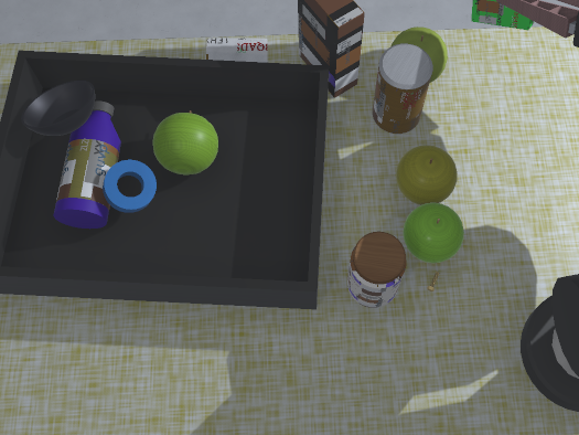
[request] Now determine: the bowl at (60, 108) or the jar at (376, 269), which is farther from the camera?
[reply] the bowl
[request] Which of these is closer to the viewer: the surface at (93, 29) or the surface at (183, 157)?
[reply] the surface at (183, 157)
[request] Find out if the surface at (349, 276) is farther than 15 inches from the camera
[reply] yes
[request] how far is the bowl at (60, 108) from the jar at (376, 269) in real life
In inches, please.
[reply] about 18.3 inches
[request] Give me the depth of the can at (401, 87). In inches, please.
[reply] about 36.1 inches
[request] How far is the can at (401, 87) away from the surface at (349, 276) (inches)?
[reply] about 9.2 inches
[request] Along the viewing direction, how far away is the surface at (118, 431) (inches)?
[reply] about 35.2 inches
